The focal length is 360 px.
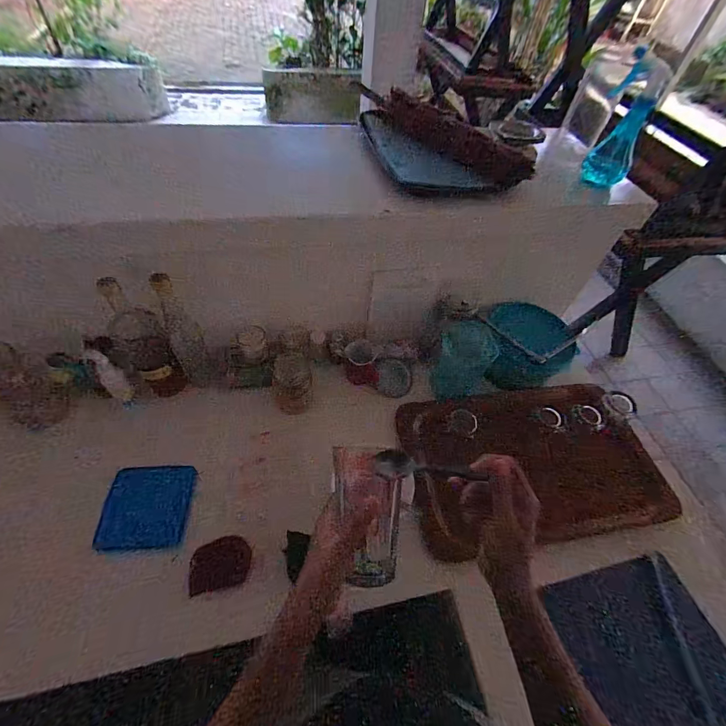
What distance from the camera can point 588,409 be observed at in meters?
0.672

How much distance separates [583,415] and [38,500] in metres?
0.969

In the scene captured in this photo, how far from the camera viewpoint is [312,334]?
2.613 feet

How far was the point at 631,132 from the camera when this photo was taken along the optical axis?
659 millimetres

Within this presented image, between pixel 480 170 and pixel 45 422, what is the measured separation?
917mm

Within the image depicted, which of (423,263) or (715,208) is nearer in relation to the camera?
(423,263)

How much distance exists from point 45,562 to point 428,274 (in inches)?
33.41

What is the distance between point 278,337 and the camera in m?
0.774

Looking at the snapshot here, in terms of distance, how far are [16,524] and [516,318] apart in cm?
96.4

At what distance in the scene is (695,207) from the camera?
132.9 cm

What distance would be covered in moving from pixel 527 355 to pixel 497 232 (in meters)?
0.258

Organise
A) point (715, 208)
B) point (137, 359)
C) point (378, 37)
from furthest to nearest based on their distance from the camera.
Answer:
point (378, 37) > point (715, 208) > point (137, 359)

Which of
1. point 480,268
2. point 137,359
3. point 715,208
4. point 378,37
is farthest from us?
point 378,37

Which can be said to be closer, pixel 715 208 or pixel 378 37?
pixel 715 208

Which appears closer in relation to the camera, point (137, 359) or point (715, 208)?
point (137, 359)

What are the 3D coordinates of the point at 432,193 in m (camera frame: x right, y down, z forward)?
(0.142, -0.344, 0.724)

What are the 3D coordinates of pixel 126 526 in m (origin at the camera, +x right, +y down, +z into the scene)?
(-0.403, 0.278, 0.607)

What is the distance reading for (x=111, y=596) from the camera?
57.0 cm

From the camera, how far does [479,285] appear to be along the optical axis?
0.760m

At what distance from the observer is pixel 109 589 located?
0.573 meters

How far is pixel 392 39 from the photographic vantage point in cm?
202.1

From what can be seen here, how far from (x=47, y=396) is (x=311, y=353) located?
48.6 centimetres

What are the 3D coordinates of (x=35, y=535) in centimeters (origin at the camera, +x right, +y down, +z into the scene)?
(-52.8, 27.9, 57.5)
